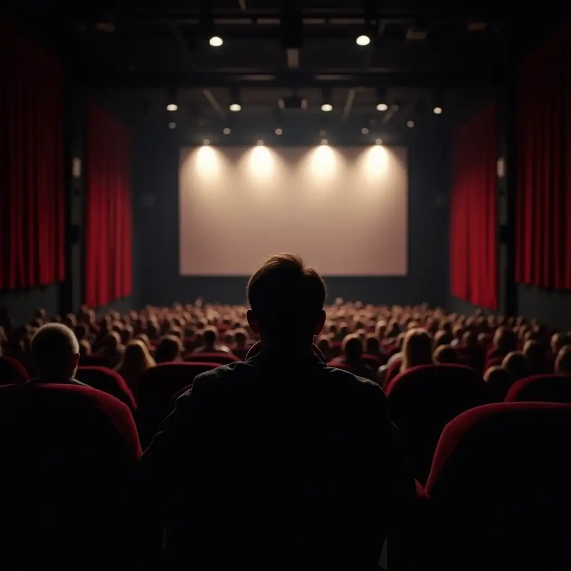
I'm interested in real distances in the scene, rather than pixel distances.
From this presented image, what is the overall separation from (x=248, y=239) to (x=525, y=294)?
9101mm

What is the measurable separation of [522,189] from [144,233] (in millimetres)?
12060

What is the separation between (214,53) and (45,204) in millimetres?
4677

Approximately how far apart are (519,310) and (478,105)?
18.1 feet

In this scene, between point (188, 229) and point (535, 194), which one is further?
point (188, 229)

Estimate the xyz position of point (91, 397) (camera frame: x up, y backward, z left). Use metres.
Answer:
(-0.30, -2.03, 0.53)

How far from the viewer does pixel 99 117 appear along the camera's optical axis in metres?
17.6

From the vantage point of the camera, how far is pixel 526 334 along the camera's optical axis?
840 cm

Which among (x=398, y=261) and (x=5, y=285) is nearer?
(x=5, y=285)

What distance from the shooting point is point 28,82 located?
12.6m

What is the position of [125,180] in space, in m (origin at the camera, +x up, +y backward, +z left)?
(2.92, -20.75, 4.46)

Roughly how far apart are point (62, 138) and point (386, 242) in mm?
10094

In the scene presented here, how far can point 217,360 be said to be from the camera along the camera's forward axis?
16.3 ft

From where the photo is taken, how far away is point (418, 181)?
22.4 meters

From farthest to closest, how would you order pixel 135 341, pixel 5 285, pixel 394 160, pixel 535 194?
pixel 394 160 → pixel 535 194 → pixel 5 285 → pixel 135 341

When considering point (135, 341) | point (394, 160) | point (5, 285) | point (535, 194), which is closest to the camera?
point (135, 341)

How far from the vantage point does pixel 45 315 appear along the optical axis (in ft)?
42.3

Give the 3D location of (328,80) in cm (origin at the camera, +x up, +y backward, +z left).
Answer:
(401, -1460, -85)

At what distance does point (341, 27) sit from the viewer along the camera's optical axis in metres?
13.3

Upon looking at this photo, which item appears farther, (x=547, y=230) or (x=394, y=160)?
(x=394, y=160)

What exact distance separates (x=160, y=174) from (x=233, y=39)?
8.87 meters

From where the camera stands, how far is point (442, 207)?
2244cm

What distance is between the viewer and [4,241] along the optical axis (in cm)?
1172
